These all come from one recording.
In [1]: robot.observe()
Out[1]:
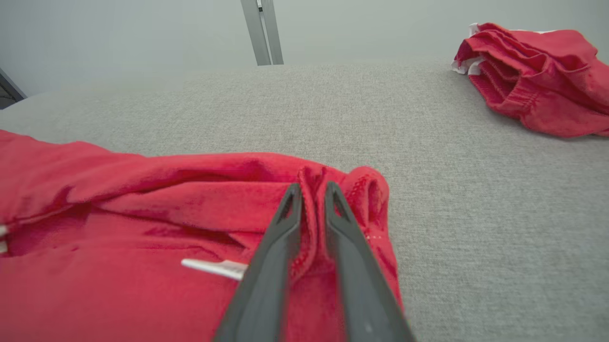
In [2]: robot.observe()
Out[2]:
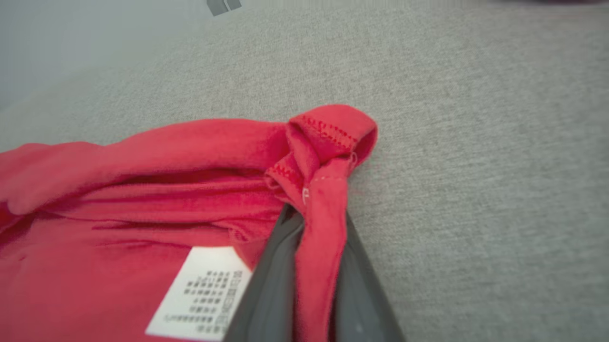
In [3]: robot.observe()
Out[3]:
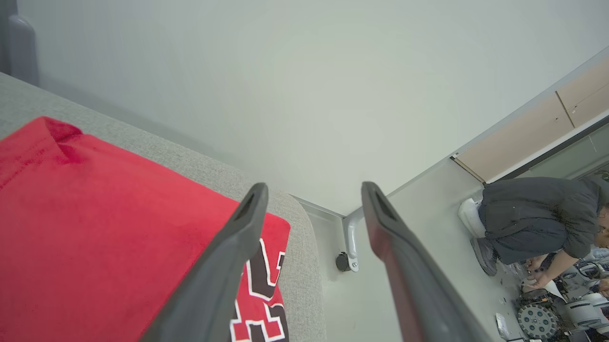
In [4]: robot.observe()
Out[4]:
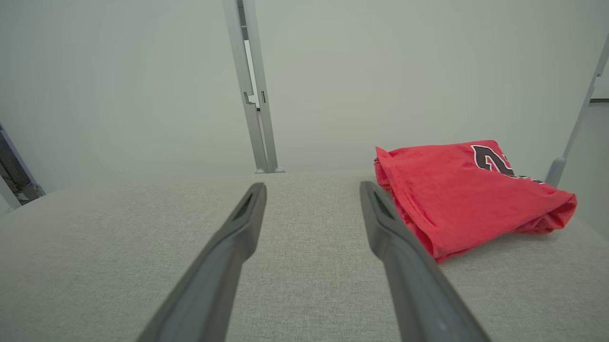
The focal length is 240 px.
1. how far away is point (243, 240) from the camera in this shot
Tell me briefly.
Around 8.3 cm.
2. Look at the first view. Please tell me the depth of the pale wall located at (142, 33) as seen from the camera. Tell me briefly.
Roughly 65.1 cm from the viewpoint.
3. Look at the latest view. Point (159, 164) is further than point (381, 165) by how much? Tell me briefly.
By about 51.8 cm.
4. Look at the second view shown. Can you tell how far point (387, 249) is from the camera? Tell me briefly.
I'd estimate 8.8 cm.
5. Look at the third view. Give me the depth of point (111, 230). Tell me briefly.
14.8 cm, roughly.
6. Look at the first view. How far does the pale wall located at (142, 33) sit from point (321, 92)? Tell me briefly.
approx 68.6 cm
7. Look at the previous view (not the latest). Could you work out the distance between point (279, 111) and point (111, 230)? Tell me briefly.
The distance is about 44.6 cm.
